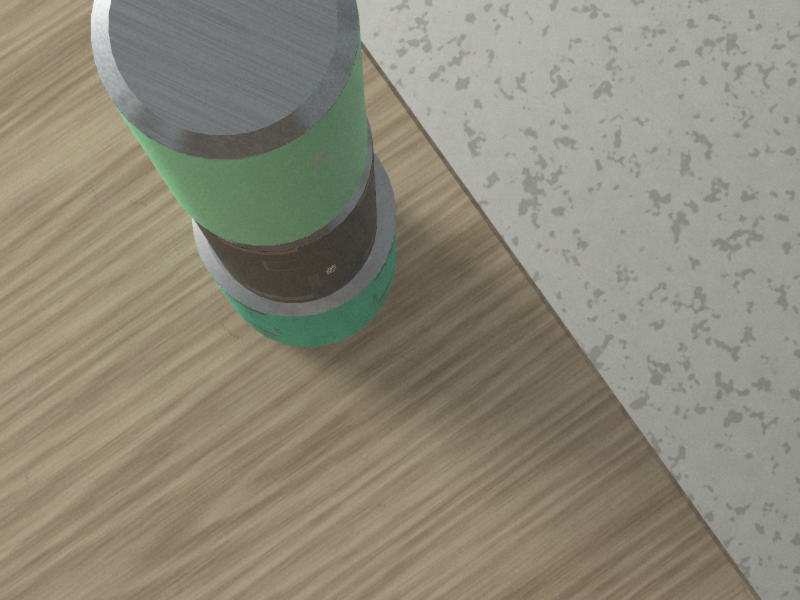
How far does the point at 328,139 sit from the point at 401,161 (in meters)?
0.366

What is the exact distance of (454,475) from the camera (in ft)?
2.606

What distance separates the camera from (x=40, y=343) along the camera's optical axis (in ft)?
2.623

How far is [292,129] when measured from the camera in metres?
0.415

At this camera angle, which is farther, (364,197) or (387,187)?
(387,187)

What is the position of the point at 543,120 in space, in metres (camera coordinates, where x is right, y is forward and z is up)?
(0.100, 1.485, 0.126)

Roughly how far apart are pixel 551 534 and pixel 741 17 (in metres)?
0.779

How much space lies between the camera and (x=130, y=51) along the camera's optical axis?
1.359 feet

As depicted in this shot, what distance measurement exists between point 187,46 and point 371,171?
0.484ft

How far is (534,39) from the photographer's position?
149.1cm

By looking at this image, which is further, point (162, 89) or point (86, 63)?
point (86, 63)

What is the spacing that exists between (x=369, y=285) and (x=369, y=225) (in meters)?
0.070

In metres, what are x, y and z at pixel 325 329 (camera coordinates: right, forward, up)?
(-0.026, 0.737, -0.010)

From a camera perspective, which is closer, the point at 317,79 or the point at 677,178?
the point at 317,79

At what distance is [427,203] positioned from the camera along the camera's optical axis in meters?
0.806

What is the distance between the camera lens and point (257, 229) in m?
0.512

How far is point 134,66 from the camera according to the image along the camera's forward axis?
16.30 inches

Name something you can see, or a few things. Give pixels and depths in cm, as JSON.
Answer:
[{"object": "can", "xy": [242, 106], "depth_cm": 41.3}]
